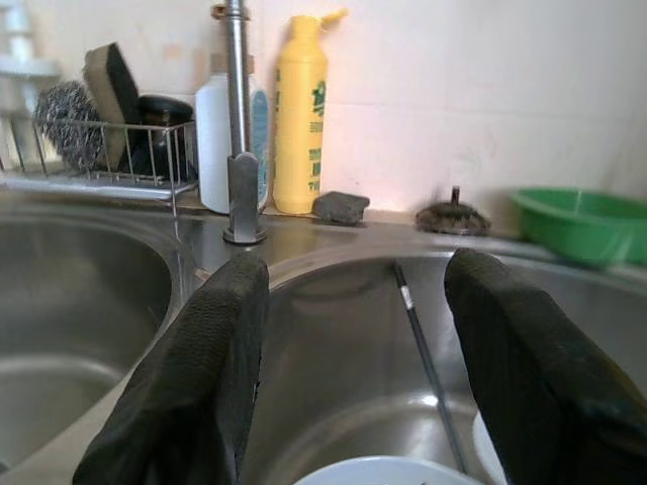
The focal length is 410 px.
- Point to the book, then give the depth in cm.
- This image doesn't seem to have a book in it.
- Find the distance between the spot at pixel (300, 149) and the camera. Answer in cm. Answer in a sentence.
- From the lens, the spot at pixel (300, 149) is about 40.8 centimeters away.
- whether the spot at pixel (399, 197) is farther from the viewer than the spot at pixel (511, 297)
True or false?
- true
- Less than 67 centimeters between the lens and the yellow bottle? True or false?
- true
- Do you have the black stick in sight? True or false?
- true
